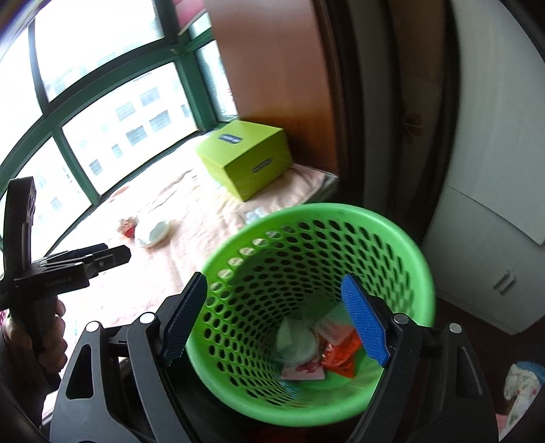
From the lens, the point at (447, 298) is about 58.2 cm away.
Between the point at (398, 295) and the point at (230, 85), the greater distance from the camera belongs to the point at (230, 85).
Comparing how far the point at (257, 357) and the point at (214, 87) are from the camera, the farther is the point at (214, 87).
